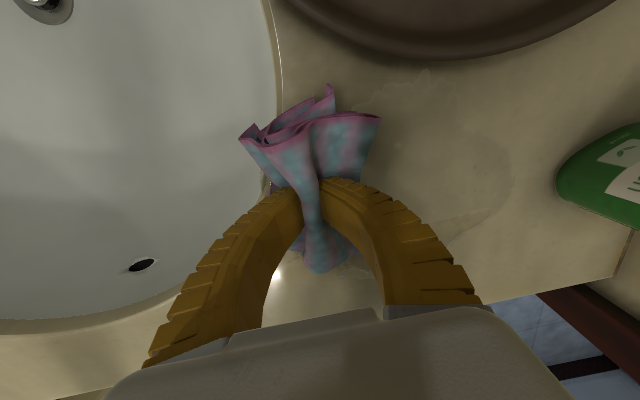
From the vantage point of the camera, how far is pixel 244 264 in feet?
0.309

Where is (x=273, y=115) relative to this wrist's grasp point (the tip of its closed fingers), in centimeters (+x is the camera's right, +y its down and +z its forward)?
(-3.9, -8.2, 5.2)

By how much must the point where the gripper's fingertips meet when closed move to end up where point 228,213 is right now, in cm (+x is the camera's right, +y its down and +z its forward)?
(-10.5, 1.7, 10.5)

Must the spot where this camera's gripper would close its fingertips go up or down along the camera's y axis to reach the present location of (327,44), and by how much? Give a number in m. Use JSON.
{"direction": "up", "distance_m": 0.095}

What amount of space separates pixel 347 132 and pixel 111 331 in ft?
0.999

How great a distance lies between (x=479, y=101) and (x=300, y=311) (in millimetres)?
240

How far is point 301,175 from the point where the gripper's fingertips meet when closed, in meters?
0.040

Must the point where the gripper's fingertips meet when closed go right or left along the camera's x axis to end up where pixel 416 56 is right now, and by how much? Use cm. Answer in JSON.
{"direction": "right", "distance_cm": 5.9}

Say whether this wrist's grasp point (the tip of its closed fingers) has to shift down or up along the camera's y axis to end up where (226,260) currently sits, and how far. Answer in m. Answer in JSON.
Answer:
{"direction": "down", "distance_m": 0.026}

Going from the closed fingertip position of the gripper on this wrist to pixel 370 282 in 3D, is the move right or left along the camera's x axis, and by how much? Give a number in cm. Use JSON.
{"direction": "right", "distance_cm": 5.7}

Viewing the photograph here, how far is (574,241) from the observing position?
0.707ft

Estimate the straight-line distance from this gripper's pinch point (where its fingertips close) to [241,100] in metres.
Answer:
0.185

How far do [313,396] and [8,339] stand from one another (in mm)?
382

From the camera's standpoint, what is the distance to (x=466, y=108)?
0.158 m

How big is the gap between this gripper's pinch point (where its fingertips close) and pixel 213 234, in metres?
0.163

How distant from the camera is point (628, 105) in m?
0.164

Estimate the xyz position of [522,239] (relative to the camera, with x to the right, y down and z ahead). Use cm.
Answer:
(19.0, 3.7, 21.1)

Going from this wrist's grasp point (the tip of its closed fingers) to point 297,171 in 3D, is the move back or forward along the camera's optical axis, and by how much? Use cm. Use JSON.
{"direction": "back", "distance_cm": 3.9}

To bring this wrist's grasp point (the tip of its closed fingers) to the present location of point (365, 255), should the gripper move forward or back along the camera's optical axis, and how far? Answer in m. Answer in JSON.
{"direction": "back", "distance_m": 0.054}

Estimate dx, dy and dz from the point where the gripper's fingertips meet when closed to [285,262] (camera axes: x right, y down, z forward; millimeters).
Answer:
(-25, 58, 38)
